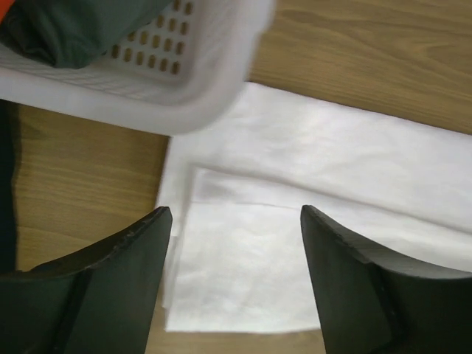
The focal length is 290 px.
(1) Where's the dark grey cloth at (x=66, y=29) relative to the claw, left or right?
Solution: From what I can see, left.
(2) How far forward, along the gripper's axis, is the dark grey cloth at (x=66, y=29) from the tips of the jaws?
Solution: 0.097 m more.
